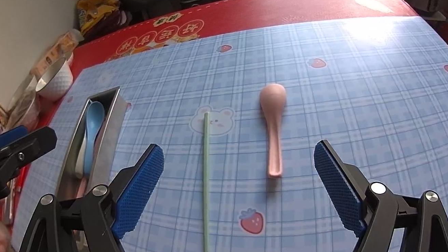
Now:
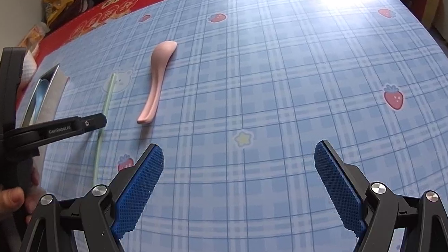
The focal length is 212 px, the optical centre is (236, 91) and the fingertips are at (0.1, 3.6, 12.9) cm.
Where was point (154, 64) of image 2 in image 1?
[269, 110]
